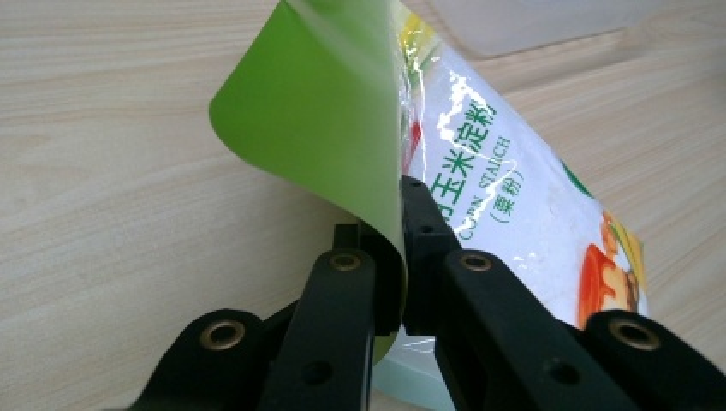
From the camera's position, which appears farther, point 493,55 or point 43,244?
point 493,55

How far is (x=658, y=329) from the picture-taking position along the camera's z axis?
6.1cm

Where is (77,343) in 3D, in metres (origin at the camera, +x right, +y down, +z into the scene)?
(-0.104, 0.050, 0.134)

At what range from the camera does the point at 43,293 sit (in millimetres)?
137

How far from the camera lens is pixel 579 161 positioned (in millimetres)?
251

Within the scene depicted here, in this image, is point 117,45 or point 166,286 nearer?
point 166,286

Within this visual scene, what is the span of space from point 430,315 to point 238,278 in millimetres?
101

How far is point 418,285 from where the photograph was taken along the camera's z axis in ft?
0.278

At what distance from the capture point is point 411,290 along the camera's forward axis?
85 mm

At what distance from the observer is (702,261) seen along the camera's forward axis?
0.244m

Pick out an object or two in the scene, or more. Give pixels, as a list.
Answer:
- bag (326, 120)

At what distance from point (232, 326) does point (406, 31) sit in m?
0.163

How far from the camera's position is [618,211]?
0.241m

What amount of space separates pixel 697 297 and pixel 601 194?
3.28 inches

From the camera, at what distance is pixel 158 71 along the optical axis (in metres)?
0.188

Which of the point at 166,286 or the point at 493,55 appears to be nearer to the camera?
the point at 166,286

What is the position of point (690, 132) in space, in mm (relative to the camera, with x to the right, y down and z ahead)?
(269, -60, 302)

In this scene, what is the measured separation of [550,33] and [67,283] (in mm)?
352
